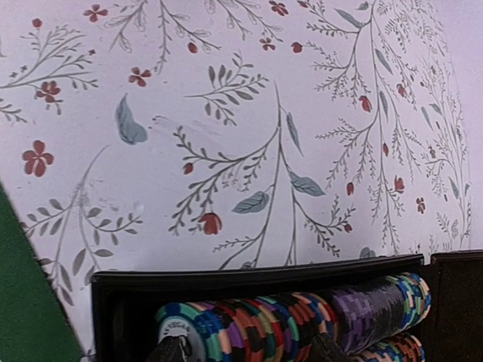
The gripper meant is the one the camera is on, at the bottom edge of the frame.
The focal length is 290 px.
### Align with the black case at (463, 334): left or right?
right

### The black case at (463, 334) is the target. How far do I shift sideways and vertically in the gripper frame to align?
right: 6.2 in and down: 2.5 in

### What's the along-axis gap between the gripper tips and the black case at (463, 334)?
1.2 in

